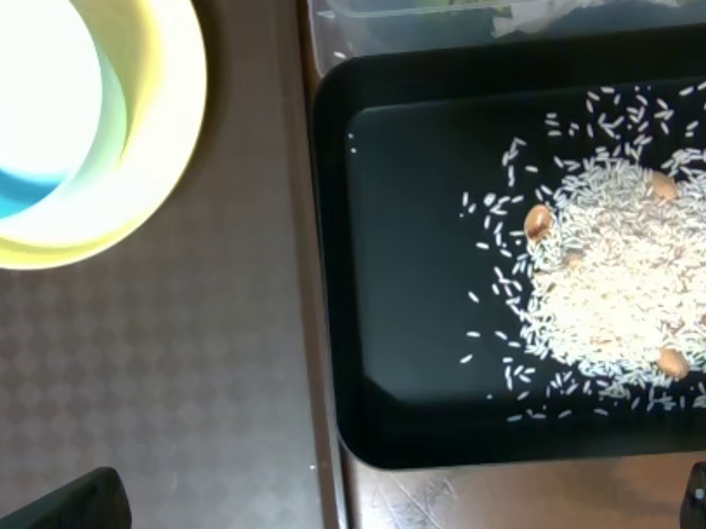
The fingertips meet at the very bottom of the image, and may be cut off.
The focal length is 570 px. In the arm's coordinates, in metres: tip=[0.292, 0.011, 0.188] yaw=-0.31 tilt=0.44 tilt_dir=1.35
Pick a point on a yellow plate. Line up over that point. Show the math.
Yellow plate: at (146, 32)
Where the gripper would land: (412, 382)
Offset right in the picture ≈ -0.134 m
Offset up in the picture ≈ 0.176 m
Picture right, in the arm's axes = (cos(yaw), sin(yaw)) = (cos(-0.31), sin(-0.31)) = (0.952, -0.305)
Picture up, in the arm's axes = (-sin(yaw), cos(yaw)) = (0.305, 0.952)
Move = offset right * picture right + offset up * picture up = -0.134 * (0.952, -0.305) + 0.176 * (0.305, 0.952) = (-0.074, 0.208) m
Goal = tip + move = (0.292, 0.011) + (-0.074, 0.208) = (0.218, 0.219) m
Distance to move = sqrt((-0.074)^2 + 0.208^2) = 0.221 m
Lined up before the move (within 0.02 m)? 0.221 >= 0.02, so no
